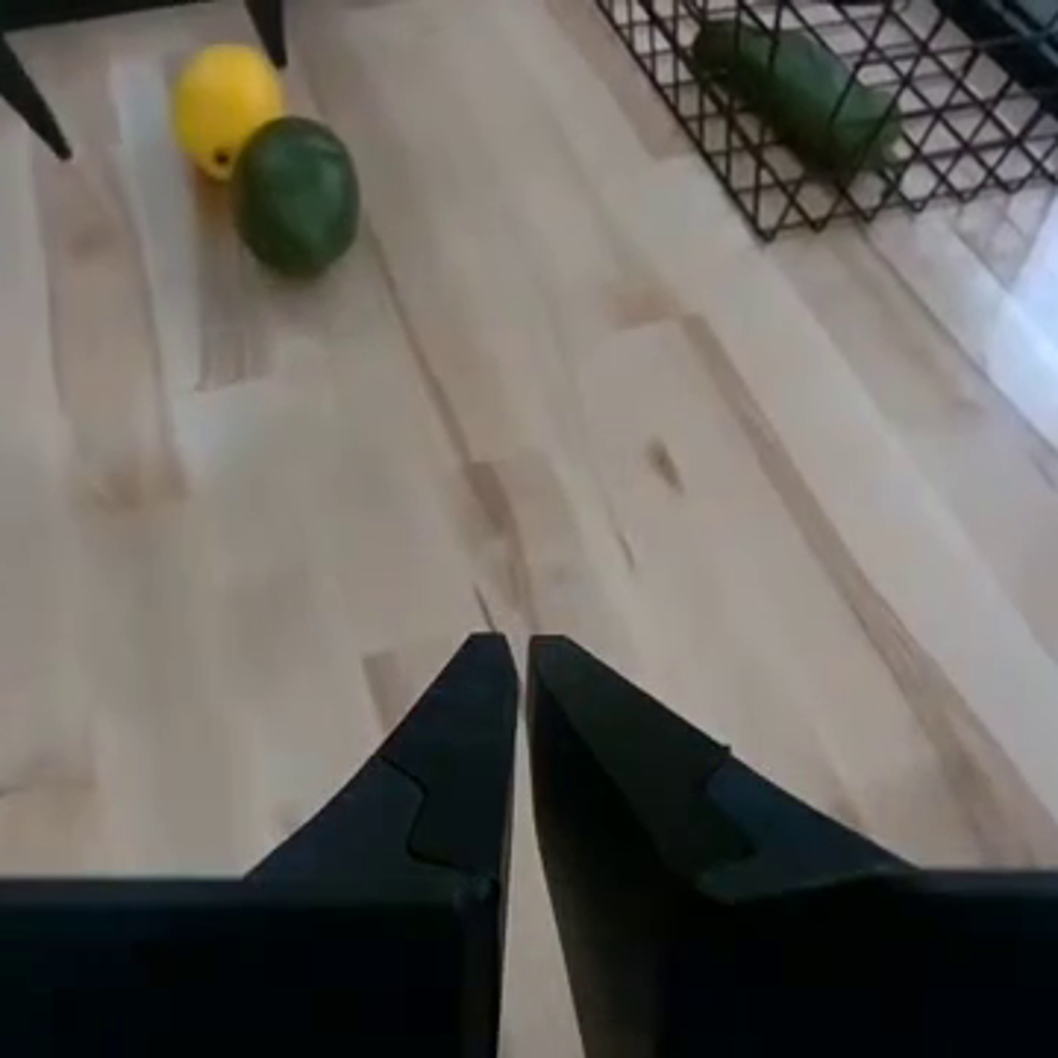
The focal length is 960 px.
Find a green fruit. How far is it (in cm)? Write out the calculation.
Position in the image: (292, 186)
Edges: (295, 119), (295, 274)
Apparent span = 274 - 119 = 155 px
Actual span ≈ 6.3 cm
Distance = focal length · actual span / apparent span = 960 · 6.3 / 155 = 39.0 cm
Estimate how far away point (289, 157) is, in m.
0.382
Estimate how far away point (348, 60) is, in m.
0.497
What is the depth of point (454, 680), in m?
0.092
